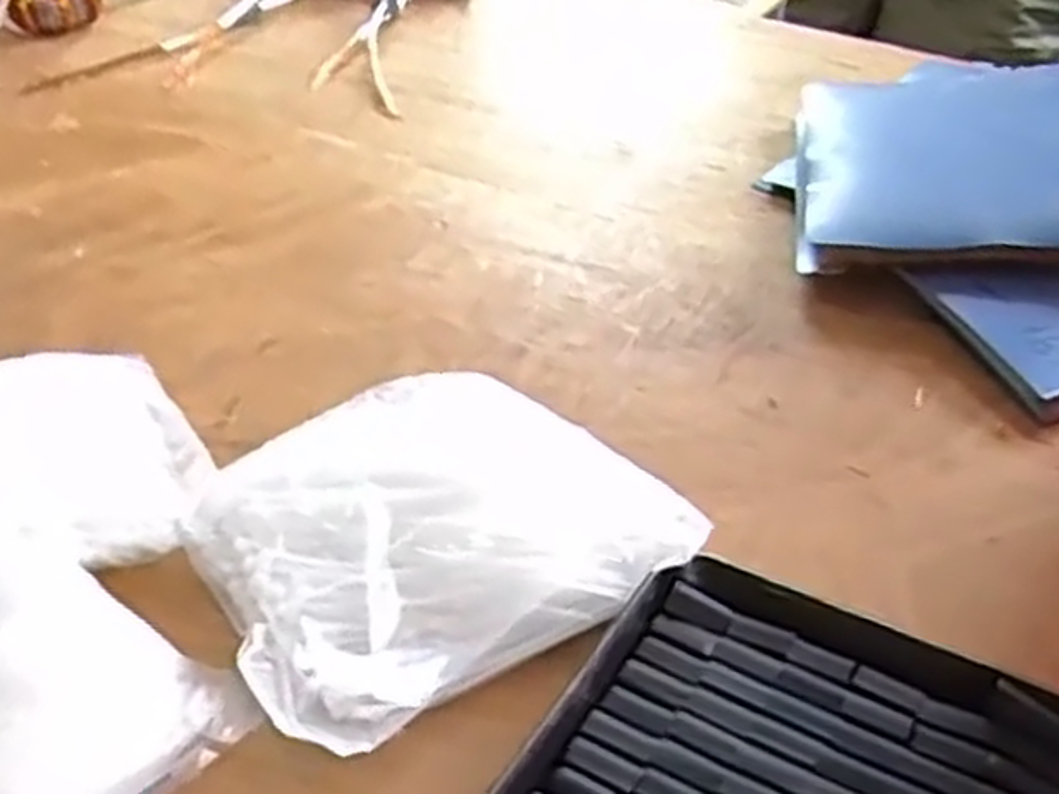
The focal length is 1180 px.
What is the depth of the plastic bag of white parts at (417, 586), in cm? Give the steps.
Edge pixels: (261, 708), (668, 484)
True size ≈ 22.3 cm
Size in the image = √((668 - 261)² + (708 - 484)²) = 465 px
Depth = focal length · true size / size in the image = 1180 · 22.3 / 465 = 56.6 cm
